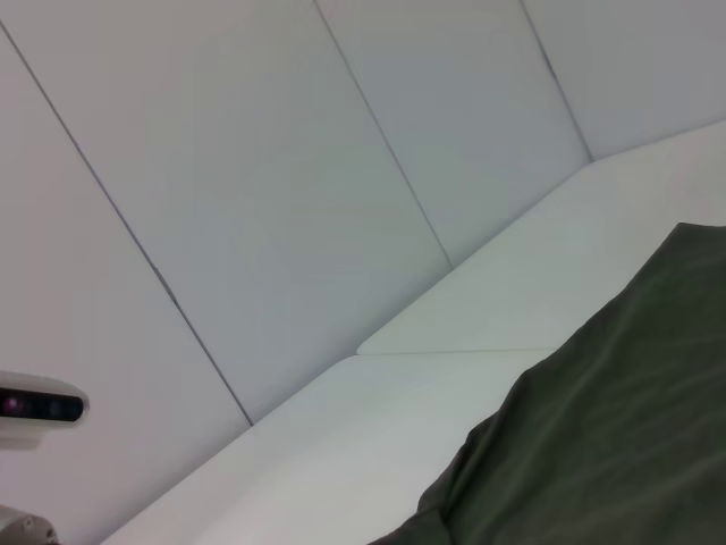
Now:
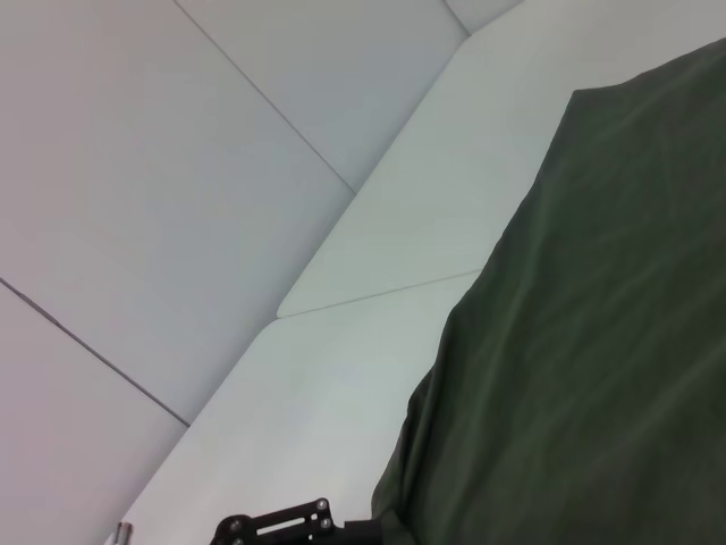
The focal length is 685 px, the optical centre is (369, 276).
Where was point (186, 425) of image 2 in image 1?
[251, 423]
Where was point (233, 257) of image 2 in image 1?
[332, 291]
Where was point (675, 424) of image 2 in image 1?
[701, 486]
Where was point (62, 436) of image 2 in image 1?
[149, 398]
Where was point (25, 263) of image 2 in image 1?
[168, 244]
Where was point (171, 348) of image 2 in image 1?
[259, 352]
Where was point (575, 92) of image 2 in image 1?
[680, 224]
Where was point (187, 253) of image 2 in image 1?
[296, 276]
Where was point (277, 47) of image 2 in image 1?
[422, 126]
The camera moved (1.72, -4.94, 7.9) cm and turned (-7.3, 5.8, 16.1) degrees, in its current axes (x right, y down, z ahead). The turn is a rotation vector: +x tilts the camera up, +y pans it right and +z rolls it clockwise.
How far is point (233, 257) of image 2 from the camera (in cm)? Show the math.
Match in image 1: (332, 291)
Lens distortion: small
Without the rotation = (332, 291) rotated by (7.3, -5.8, -16.1) degrees = (256, 224)
Disparity in y = 224 - 257 = -33 px
Pixels from centre = 224 - 276 = -52 px
Depth = (focal length · move down - pixels from centre · move ahead) / disparity = (685 · (-4.94) - (-52) · 7.9) / (-33) = (-3383.9 - (-410.8)) / (-33) = -2973.1 / (-33) = 90.1 cm
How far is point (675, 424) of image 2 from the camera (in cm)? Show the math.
Match in image 1: (701, 486)
Lens distortion: small
Without the rotation = (701, 486) rotated by (7.3, -5.8, -16.1) degrees = (644, 304)
Disparity in y = 304 - 424 = -120 px
Pixels from centre = 304 - 276 = 28 px
Depth = (focal length · move down - pixels from centre · move ahead) / disparity = (685 · (-4.94) - 28 · 7.9) / (-120) = (-3383.9 - 221.2) / (-120) = -3605.1 / (-120) = 30.0 cm
